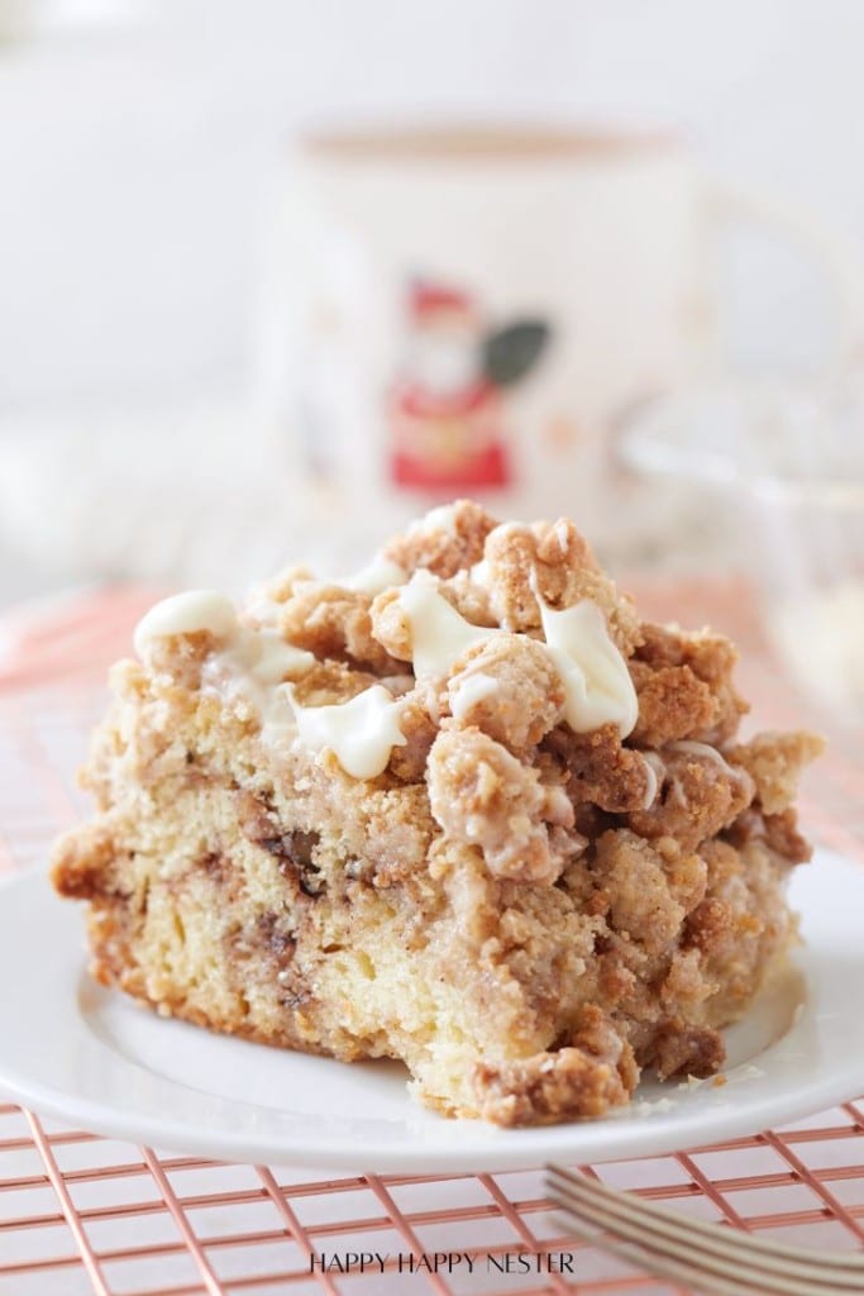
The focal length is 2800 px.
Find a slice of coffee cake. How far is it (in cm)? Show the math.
Position in the image: (442, 823)
Opposite edges: (90, 776), (789, 870)
Size in the image = sqrt((789 - 90)^2 + (870 - 776)^2) = 705 px
Physical size ≈ 9.5 cm
Depth = focal length * physical size / size in the image = 2800 * 9.5 / 705 = 37.7 cm
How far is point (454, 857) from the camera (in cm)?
36.1
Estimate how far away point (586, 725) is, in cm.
36.8
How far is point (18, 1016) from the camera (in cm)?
38.3
